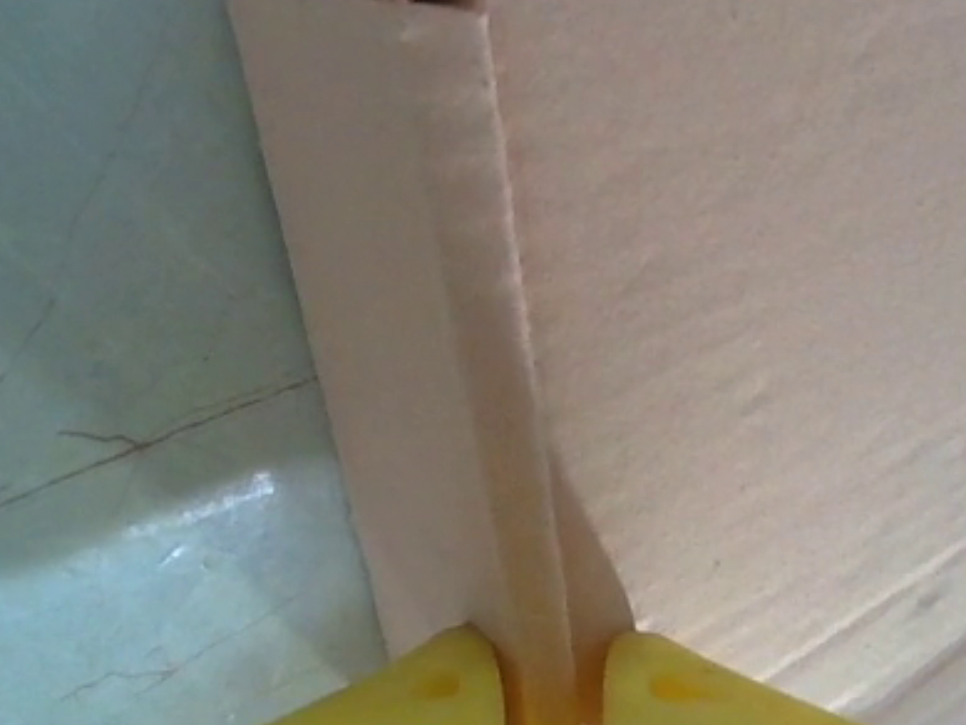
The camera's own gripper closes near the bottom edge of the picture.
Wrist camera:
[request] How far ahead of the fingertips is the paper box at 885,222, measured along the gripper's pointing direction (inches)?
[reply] 0.8 inches
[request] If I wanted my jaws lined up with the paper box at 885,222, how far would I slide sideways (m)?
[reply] 0.032 metres right
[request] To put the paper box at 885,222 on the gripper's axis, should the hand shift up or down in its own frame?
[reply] up
